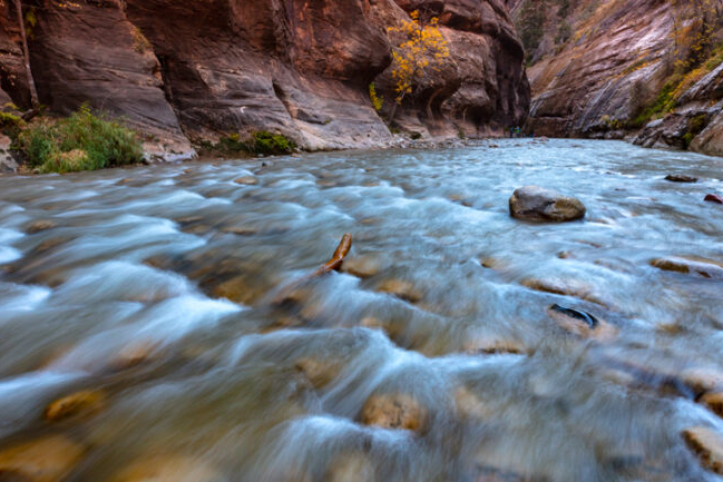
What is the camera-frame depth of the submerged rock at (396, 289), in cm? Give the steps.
Edge pixels: (381, 282), (422, 296)
Physical span across the line of sight ≈ 22.1 cm
Apparent span = sqrt((422 - 381)^2 + (296 - 282)^2) = 43 px
Focal length ≈ 400 px
Depth = focal length * physical span / apparent span = 400 * 22.1 / 43 = 205.6 cm
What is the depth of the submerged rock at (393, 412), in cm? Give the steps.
Edge pixels: (360, 410), (427, 415)
Physical span across the line of sight ≈ 20.8 cm
Apparent span = sqrt((427 - 360)^2 + (415 - 410)^2) = 67 px
Depth = focal length * physical span / apparent span = 400 * 20.8 / 67 = 124.2 cm
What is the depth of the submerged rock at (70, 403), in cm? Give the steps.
Edge pixels: (43, 412), (106, 397)
Physical span across the line of sight ≈ 20.3 cm
Apparent span = sqrt((106 - 43)^2 + (412 - 397)^2) = 65 px
Depth = focal length * physical span / apparent span = 400 * 20.3 / 65 = 124.9 cm
